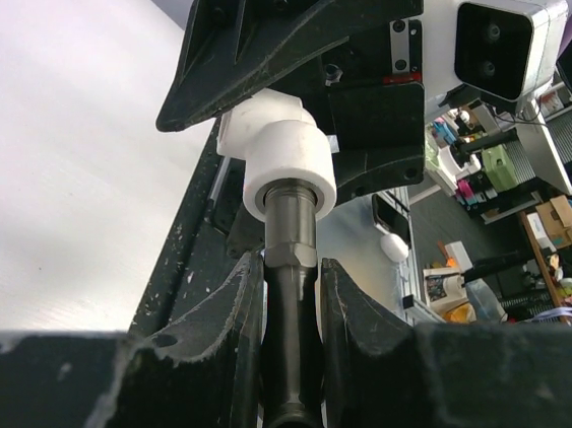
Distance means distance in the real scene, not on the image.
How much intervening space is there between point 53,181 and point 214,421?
42.7 centimetres

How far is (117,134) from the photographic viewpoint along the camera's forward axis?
0.505m

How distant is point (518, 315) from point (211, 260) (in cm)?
392.4

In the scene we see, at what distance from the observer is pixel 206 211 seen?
559mm

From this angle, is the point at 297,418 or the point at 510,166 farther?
the point at 510,166

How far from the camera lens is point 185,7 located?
72.8 centimetres

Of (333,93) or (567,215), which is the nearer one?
(333,93)

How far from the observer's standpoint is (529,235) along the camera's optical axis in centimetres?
273.1

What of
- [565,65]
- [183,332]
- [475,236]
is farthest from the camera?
[475,236]

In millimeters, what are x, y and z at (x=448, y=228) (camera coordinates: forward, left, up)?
(4142, -1716, -155)

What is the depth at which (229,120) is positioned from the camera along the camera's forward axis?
0.548ft

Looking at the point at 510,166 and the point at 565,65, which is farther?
the point at 510,166

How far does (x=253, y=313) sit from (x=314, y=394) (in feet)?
0.090

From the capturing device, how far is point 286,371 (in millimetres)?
108

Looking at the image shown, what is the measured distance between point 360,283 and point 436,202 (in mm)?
3766

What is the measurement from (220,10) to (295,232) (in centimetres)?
11.4

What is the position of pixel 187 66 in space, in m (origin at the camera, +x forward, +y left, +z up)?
(0.167, 0.041, 0.062)

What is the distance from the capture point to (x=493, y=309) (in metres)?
3.379

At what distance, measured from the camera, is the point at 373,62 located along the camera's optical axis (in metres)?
0.206

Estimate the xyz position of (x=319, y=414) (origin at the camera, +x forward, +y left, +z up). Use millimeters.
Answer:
(104, -9, -53)

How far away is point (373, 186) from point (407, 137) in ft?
0.111

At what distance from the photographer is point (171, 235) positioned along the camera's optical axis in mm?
503

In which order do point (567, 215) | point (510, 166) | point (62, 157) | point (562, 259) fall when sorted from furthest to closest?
1. point (510, 166)
2. point (562, 259)
3. point (567, 215)
4. point (62, 157)
